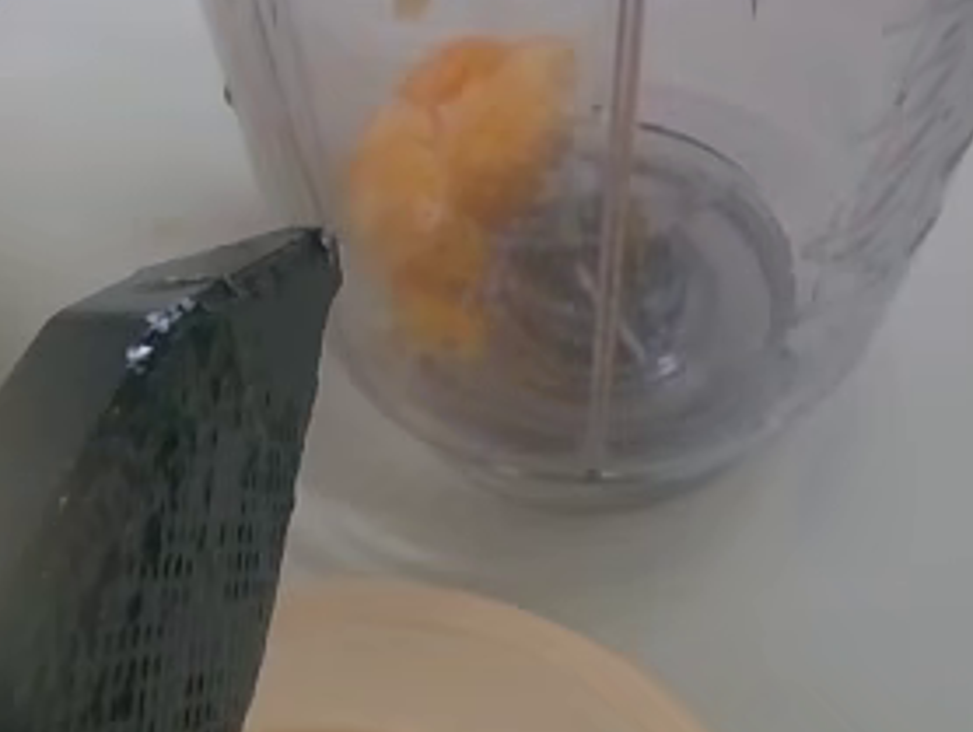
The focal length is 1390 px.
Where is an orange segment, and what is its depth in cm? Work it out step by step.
Location: (456, 162)
Opposite edges: (359, 147), (528, 216)
Size in the image = sqrt((528 - 359)**2 + (216 - 147)**2) = 183 px
True size ~ 2.3 cm
Distance = focal length * true size / size in the image = 1390 * 2.3 / 183 = 17.5 cm
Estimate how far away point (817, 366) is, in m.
0.228
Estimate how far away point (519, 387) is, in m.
0.200
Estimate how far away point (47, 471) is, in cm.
6.2
